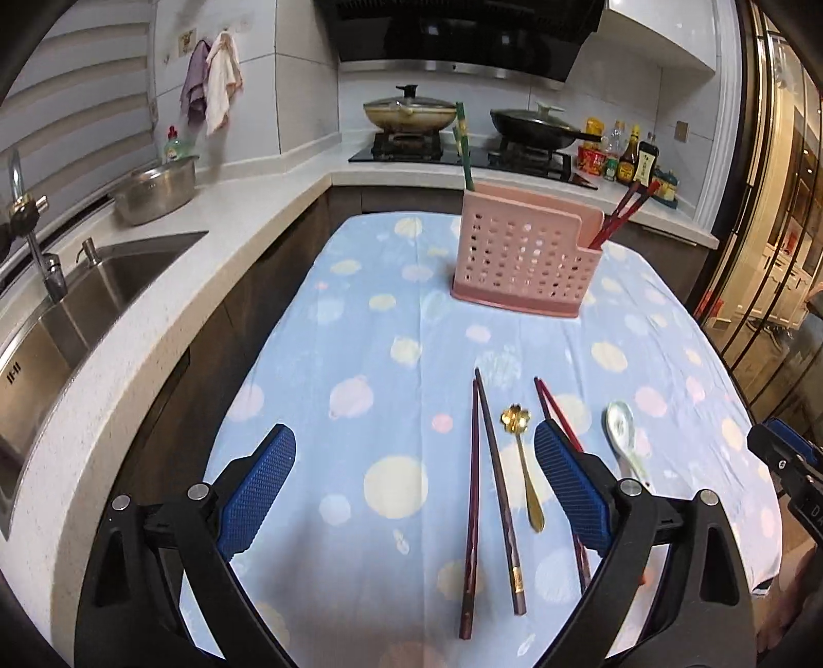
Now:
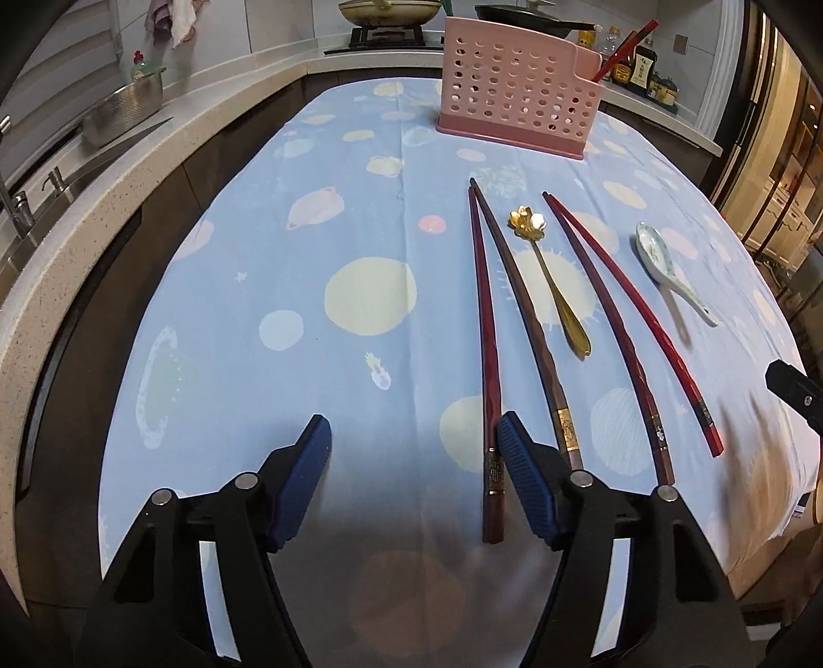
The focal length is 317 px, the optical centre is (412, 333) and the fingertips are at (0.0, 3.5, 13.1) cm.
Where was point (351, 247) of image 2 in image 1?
[380, 444]
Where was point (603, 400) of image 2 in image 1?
[549, 556]
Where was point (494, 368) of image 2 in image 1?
[474, 545]
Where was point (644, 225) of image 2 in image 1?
[616, 402]
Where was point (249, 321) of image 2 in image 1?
[309, 499]
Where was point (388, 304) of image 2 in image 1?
[408, 496]
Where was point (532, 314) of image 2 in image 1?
[506, 503]
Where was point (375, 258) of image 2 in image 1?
[398, 457]
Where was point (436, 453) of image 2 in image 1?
[434, 591]
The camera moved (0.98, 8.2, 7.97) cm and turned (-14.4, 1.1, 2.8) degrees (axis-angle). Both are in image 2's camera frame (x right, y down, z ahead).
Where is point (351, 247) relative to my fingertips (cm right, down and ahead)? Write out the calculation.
In image 1: (380, 444)
Lens distortion: too large to triangulate
Estimated depth: about 19.0 cm
Right of the camera: about -3.8 cm
Down from the camera: about -5.4 cm
Offset = (right, down, depth) - fingertips = (-3.8, -5.4, 19.0) - (0.0, 3.5, 13.1) = (-3.8, -8.9, 5.9) cm
Would closing now pinch that exact spot? no
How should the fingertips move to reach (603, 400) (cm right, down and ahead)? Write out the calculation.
In image 1: (549, 556)
Lens distortion: too large to triangulate
Estimated depth: about 13.6 cm
Right of the camera: about 9.6 cm
Down from the camera: about 3.4 cm
Offset = (right, down, depth) - fingertips = (9.6, 3.4, 13.6) - (0.0, 3.5, 13.1) = (9.6, -0.1, 0.5) cm
Would closing now pinch that exact spot? no
